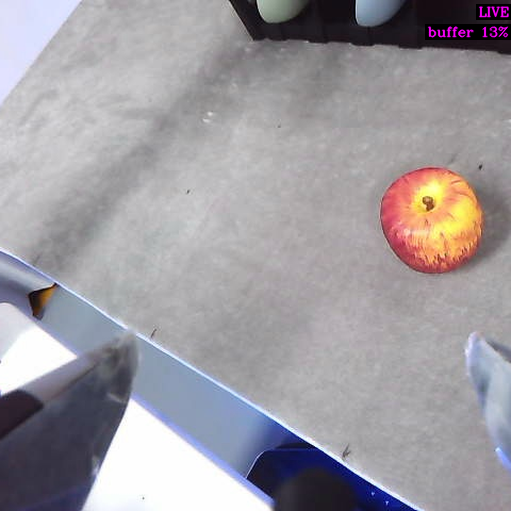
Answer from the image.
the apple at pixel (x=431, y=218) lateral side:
Right
